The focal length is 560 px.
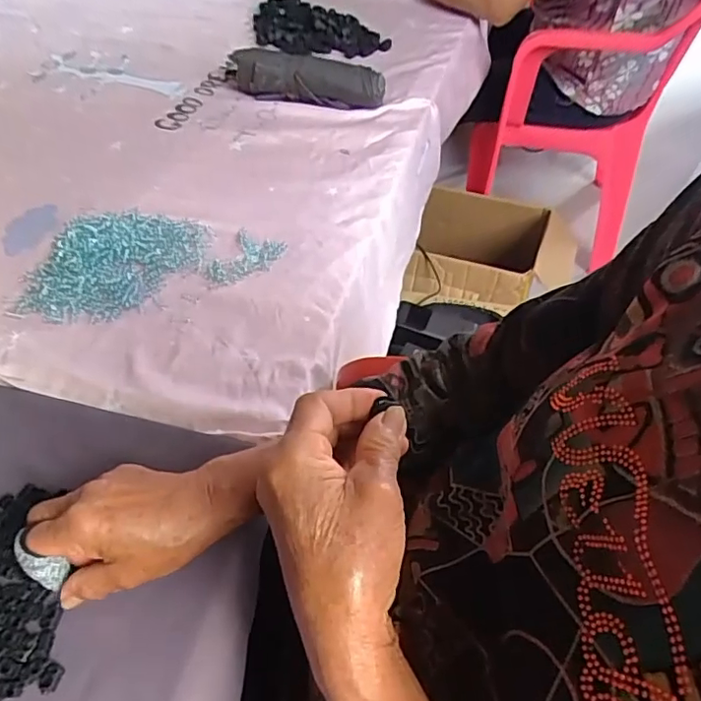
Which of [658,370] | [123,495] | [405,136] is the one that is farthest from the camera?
[405,136]

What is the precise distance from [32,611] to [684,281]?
40.8 cm

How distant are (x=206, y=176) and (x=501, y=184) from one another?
1.114 meters

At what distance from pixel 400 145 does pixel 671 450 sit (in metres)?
0.597

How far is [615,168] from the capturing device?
45.87 inches

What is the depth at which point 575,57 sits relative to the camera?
974 mm

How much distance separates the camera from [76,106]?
0.819 metres

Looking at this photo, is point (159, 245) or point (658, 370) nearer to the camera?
point (658, 370)

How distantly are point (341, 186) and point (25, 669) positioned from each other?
0.542m

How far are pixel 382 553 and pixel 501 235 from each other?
1.010m

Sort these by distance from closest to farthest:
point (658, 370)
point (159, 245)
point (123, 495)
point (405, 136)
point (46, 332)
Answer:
point (658, 370)
point (123, 495)
point (46, 332)
point (159, 245)
point (405, 136)

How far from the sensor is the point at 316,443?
246 mm

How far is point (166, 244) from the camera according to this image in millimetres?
594

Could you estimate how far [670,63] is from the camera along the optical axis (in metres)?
1.014

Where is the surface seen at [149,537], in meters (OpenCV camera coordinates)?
(-0.118, 0.110, 0.324)

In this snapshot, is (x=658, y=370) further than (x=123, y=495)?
No

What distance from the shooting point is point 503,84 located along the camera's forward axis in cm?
110.8

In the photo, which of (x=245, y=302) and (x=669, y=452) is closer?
(x=669, y=452)

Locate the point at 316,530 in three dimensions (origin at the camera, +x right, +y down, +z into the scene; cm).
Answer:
(-1.4, 7.3, 22.2)

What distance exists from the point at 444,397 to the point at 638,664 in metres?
0.202

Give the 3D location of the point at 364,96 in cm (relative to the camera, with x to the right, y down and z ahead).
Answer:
(1.9, -32.7, 74.6)

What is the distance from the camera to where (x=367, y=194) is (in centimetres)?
65.4

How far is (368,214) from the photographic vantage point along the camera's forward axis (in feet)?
2.059
